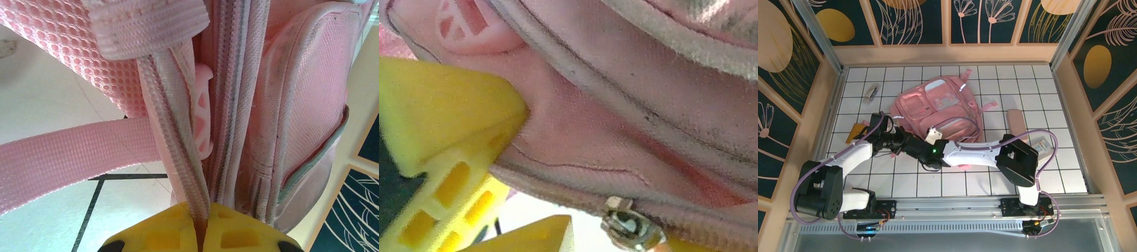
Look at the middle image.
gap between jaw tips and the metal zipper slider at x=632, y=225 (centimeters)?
approx. 1.9 centimeters
